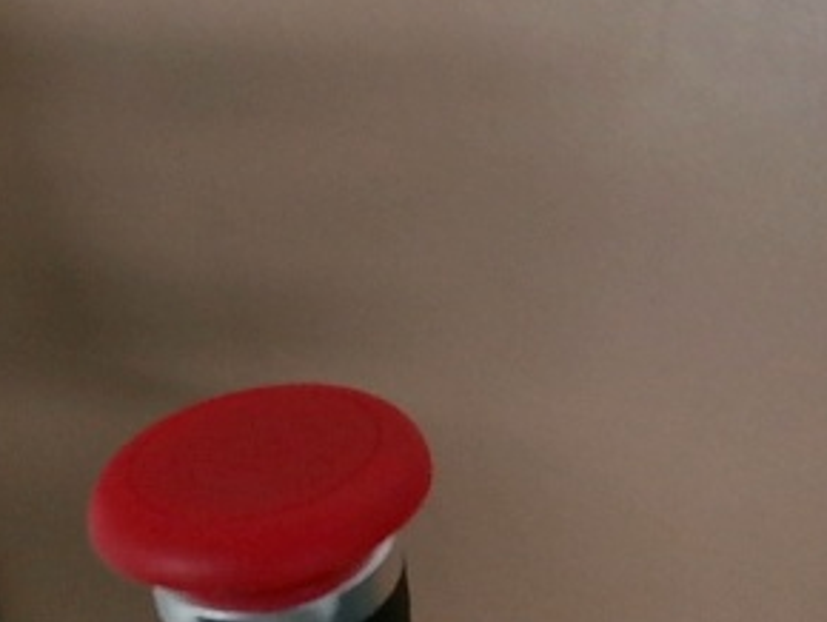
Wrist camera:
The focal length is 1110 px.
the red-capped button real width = 0.036 m
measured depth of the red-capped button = 0.117 m
